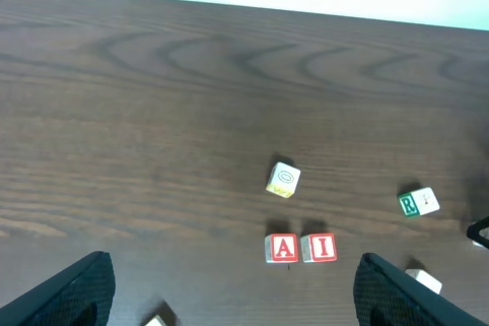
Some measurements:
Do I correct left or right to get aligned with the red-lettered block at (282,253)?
right

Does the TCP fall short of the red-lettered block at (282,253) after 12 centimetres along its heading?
yes

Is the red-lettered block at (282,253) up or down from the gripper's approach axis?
down

